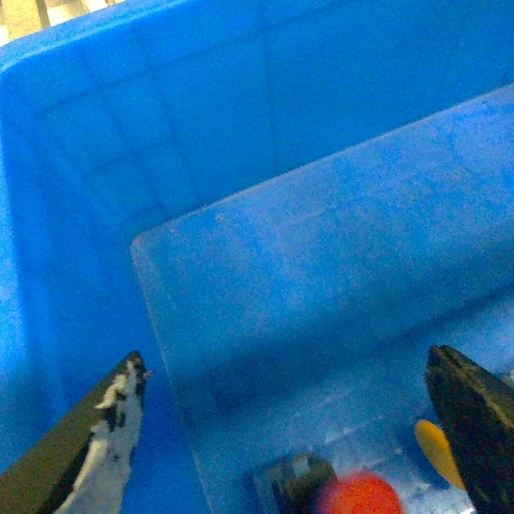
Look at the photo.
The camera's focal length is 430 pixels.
### Suppose you trimmed away the left half of the picture. Would most of the yellow cap located at (432, 439) remain?
Yes

### Seen from the wrist camera, should the robot steer its gripper right or left to approach the red cap located at (377, 493)?
Right

